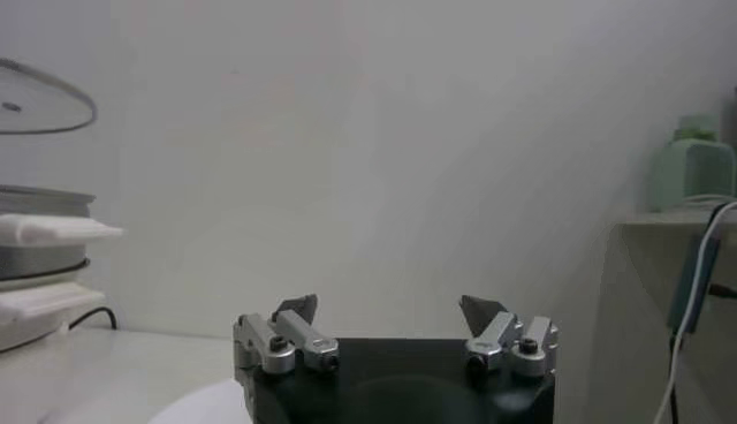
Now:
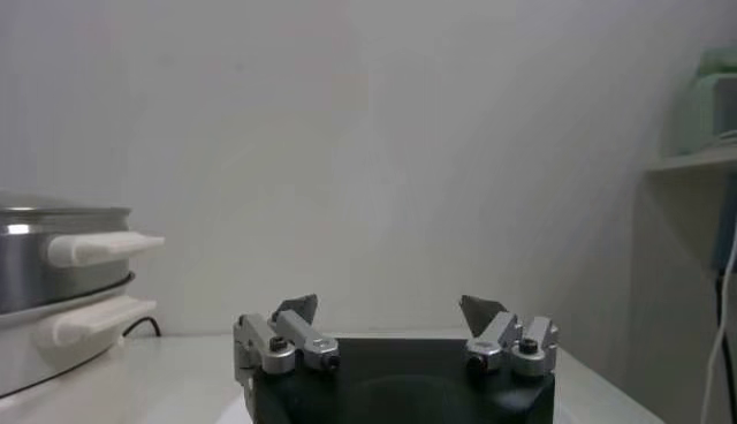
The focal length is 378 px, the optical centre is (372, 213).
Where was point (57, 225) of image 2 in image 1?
[3, 202]
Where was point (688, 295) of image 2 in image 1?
[648, 351]
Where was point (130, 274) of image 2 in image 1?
[85, 261]
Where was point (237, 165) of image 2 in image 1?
[219, 166]
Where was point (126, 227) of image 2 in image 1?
[84, 214]
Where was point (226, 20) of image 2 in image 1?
[228, 24]
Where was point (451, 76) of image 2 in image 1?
[441, 107]
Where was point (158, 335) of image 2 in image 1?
[113, 328]
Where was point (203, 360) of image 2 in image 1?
[152, 359]
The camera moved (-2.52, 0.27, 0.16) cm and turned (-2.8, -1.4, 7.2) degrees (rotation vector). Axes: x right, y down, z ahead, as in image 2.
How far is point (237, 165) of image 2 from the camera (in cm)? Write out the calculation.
Same point in image 1: (219, 166)
Lens distortion: small
With the camera's turn undone = (219, 166) rotated by (2.8, 1.4, -7.2) degrees = (223, 167)
Parallax in x = 223 - 237 = -14 px
Pixels from centre = 223 - 372 = -149 px
Depth = (focal length * move right - pixels from centre * move ahead) / parallax = (378 * (-2.52) - (-149) * 0.16) / (-14) = (-952.56 - (-23.84)) / (-14) = -928.72 / (-14) = 66.3 cm
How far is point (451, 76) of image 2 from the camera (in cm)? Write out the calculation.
Same point in image 1: (441, 107)
Lens distortion: small
With the camera's turn undone = (441, 107) rotated by (2.8, 1.4, -7.2) degrees = (436, 78)
Parallax in x = 436 - 451 = -15 px
Pixels from centre = 436 - 372 = 64 px
Depth = (focal length * move right - pixels from centre * move ahead) / parallax = (378 * (-2.52) - 64 * 0.16) / (-15) = (-952.56 - 10.24) / (-15) = -962.8 / (-15) = 64.2 cm
